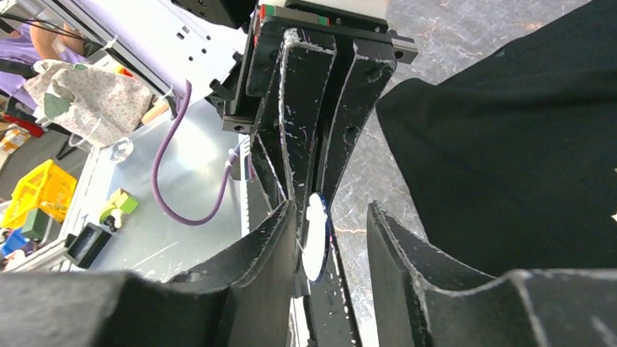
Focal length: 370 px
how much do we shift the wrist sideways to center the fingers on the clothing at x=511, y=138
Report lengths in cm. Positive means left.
-19.1
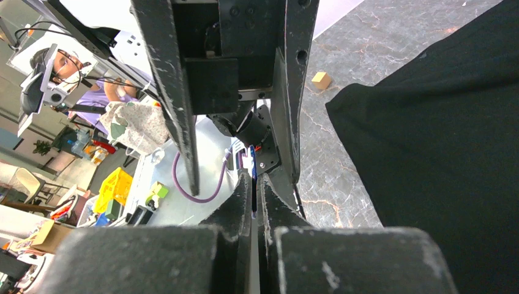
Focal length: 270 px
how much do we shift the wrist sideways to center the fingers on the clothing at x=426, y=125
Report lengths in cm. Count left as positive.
-22.8
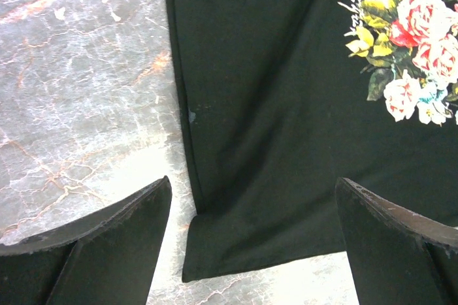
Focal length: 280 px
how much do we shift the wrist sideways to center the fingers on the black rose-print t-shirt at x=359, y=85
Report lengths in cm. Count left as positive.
-12.2
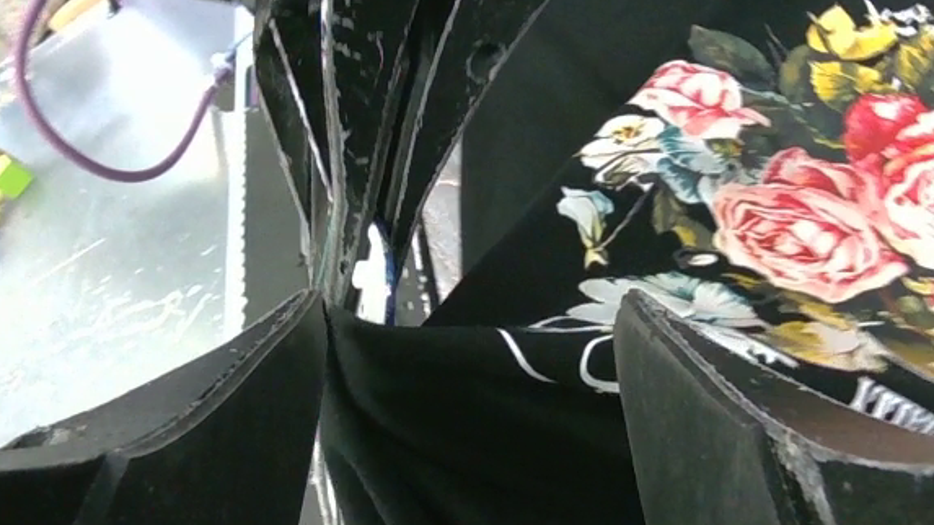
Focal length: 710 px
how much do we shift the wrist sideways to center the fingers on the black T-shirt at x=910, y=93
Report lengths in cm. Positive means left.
-16.4
